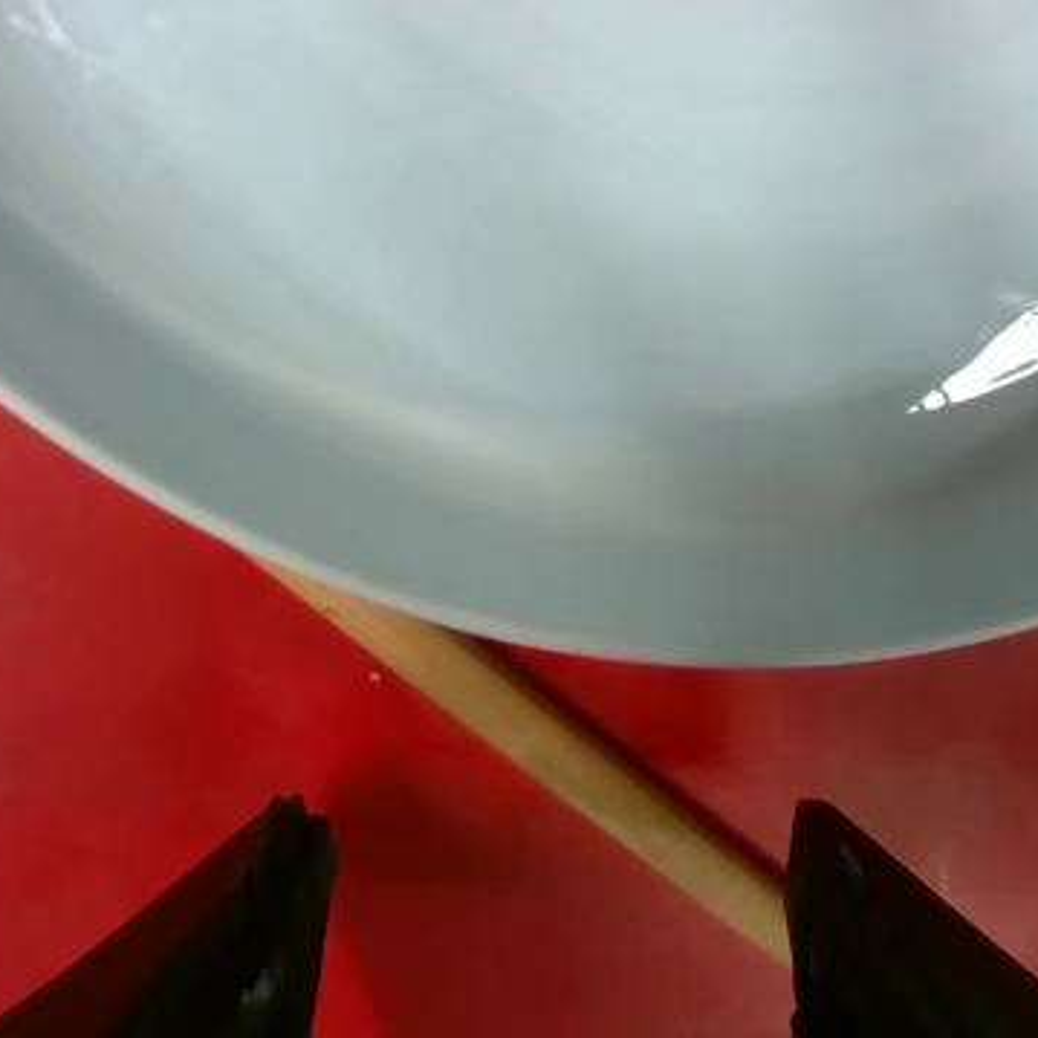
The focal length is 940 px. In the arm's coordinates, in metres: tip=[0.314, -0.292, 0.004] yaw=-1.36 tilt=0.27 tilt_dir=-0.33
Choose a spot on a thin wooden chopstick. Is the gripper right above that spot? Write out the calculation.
Thin wooden chopstick: pixel (556, 756)
Where the gripper would land: (538, 798)
Offset right in the picture ~ 0.002 m
Offset up in the picture ~ 0.006 m
Picture right, in the arm's axes = (cos(yaw), sin(yaw)) = (cos(-1.36), sin(-1.36)) = (0.209, -0.978)
Picture up, in the arm's axes = (-sin(yaw), cos(yaw)) = (0.978, 0.209)
Move = offset right * picture right + offset up * picture up = 0.002 * (0.209, -0.978) + 0.006 * (0.978, 0.209) = (0.006, -0.001) m
New position = tip + move = (0.314, -0.292) + (0.006, -0.001) = (0.320, -0.293) m
Length of the move = sqrt(0.006**2 + (-0.001)**2) = 0.006 m
Lined up (within 0.02 m)? 0.006 < 0.02, so yes
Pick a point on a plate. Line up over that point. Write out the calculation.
Plate: pixel (588, 287)
Where the gripper would land: (538, 798)
Offset right in the picture ~ 0.004 m
Offset up in the picture ~ 0.056 m
Picture right, in the arm's axes = (cos(yaw), sin(yaw)) = (cos(-1.36), sin(-1.36)) = (0.209, -0.978)
Picture up, in the arm's axes = (-sin(yaw), cos(yaw)) = (0.978, 0.209)
Move = offset right * picture right + offset up * picture up = 0.004 * (0.209, -0.978) + 0.056 * (0.978, 0.209) = (0.056, 0.008) m
New position = tip + move = (0.314, -0.292) + (0.056, 0.008) = (0.370, -0.284) m
Length of the move = sqrt(0.056**2 + 0.008**2) = 0.057 m
Lined up before moving (within 0.02 m)? 0.057 >= 0.02, so no
